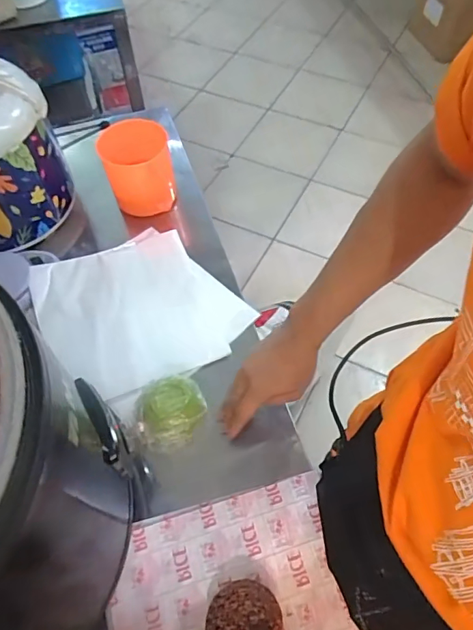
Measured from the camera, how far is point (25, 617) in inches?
16.12

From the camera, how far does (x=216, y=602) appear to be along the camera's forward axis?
49.0cm

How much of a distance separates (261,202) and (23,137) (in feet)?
4.90

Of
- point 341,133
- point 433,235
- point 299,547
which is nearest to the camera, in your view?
point 433,235

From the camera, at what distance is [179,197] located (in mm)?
862

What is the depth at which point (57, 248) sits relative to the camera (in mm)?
858

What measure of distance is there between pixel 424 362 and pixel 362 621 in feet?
0.81

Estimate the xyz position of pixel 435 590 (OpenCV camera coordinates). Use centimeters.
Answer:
(15.2, 21.1, 34.9)

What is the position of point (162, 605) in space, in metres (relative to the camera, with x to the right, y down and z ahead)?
(-0.083, 0.325, 0.521)

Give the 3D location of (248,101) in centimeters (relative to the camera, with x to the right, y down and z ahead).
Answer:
(6.7, -110.6, 246.5)

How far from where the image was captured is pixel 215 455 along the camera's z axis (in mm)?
626

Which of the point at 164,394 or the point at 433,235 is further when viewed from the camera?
the point at 164,394

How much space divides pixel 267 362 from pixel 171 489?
0.687ft

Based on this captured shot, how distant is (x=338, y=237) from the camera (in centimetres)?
194.3

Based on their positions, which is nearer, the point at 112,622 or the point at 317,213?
the point at 112,622

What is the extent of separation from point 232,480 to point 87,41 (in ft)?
6.11

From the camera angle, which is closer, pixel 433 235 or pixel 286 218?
pixel 433 235

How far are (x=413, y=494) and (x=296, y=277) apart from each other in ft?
5.07

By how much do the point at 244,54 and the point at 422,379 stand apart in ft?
8.61

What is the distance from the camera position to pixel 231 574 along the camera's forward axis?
0.54 m

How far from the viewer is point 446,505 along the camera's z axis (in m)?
0.34

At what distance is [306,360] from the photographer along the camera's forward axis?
1.840ft

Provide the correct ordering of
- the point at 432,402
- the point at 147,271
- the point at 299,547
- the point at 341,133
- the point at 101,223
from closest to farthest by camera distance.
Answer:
the point at 432,402 → the point at 299,547 → the point at 147,271 → the point at 101,223 → the point at 341,133
